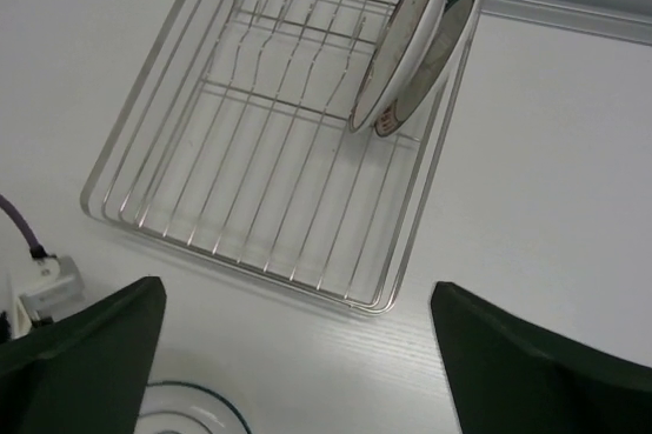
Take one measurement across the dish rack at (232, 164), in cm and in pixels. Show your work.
True size ≈ 38.5 cm
Edges: (148, 57), (437, 156)
Size in the image = √((437 − 148)² + (156 − 57)²) = 305 px
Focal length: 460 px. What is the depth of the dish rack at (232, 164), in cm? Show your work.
Distance from the camera = focal length × true size / size in the image = 460 × 38.5 / 305 = 58.1 cm
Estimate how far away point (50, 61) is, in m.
0.610
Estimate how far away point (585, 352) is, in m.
0.088
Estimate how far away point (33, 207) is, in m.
0.552
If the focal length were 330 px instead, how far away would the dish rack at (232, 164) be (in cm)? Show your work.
Distance from the camera = focal length × true size / size in the image = 330 × 38.5 / 305 = 41.7 cm
